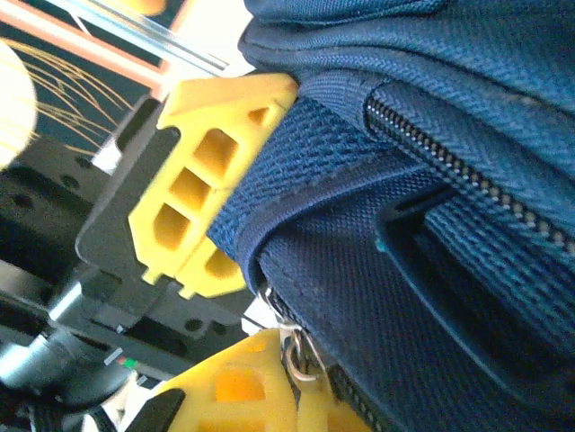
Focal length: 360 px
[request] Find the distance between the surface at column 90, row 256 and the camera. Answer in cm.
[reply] 8.5 cm
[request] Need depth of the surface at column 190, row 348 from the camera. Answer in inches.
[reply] 4.4 in
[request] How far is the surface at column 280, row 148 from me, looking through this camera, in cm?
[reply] 8.7 cm
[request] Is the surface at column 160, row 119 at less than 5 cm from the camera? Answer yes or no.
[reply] No
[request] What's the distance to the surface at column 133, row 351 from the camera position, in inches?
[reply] 4.0 in
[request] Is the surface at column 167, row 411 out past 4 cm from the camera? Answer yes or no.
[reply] Yes
